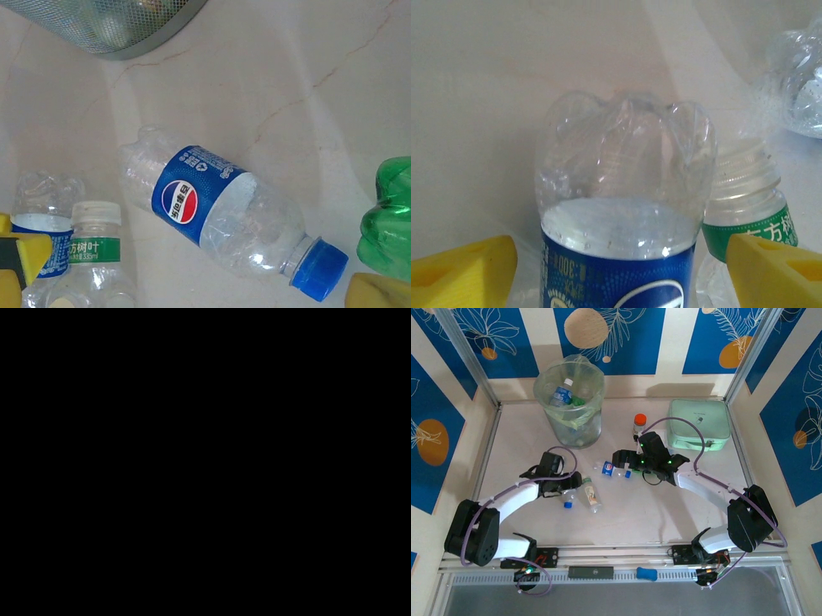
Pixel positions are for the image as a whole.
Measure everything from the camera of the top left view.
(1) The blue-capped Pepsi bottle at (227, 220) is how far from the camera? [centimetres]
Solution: Approximately 18.4 centimetres.
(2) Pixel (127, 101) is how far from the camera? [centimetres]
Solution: Approximately 31.7 centimetres.
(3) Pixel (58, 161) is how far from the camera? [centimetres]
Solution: Approximately 34.6 centimetres.
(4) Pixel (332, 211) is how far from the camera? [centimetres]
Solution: Approximately 21.1 centimetres.
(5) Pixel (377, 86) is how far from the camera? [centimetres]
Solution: Approximately 21.5 centimetres.
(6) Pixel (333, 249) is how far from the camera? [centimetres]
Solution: Approximately 17.8 centimetres.
